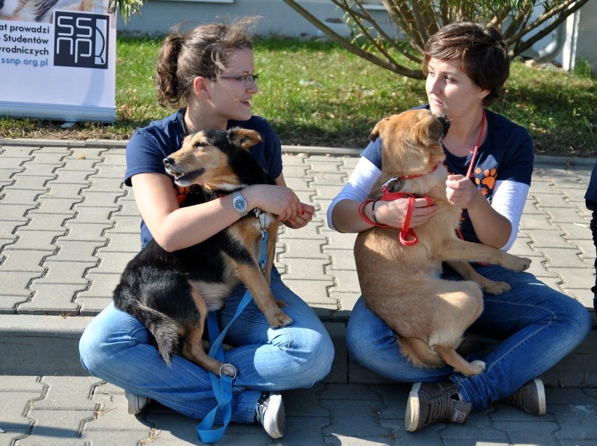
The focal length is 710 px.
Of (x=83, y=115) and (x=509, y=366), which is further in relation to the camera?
(x=83, y=115)

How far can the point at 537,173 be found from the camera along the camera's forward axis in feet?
24.0

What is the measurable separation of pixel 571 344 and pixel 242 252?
174cm

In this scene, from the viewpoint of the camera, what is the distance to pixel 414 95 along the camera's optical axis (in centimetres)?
968

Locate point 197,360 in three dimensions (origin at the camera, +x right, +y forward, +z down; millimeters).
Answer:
(-500, 3494, 681)

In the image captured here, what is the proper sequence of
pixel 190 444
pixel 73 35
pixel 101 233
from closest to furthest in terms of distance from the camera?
pixel 190 444, pixel 101 233, pixel 73 35

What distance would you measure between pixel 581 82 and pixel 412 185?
8138mm

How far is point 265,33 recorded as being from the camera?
14547 mm

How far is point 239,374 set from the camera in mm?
3467

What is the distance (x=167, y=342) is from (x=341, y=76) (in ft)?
26.8

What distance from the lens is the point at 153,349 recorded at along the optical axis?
3408mm

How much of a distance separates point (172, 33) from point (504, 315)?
94.8 inches

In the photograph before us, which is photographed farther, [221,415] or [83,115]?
[83,115]

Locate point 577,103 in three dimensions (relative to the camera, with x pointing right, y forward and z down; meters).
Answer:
(3.74, 9.48, -1.59)

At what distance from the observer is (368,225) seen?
3.82 metres

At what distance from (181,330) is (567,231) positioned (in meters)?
3.74

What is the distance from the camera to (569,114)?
29.5 ft

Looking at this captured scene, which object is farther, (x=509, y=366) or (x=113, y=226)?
(x=113, y=226)

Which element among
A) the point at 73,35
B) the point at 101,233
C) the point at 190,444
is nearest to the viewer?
the point at 190,444

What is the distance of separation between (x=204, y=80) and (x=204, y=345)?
138 cm

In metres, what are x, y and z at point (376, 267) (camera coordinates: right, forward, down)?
(0.42, 3.77, 0.24)

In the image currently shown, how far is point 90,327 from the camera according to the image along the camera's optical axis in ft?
11.4

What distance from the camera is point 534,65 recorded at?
12367mm
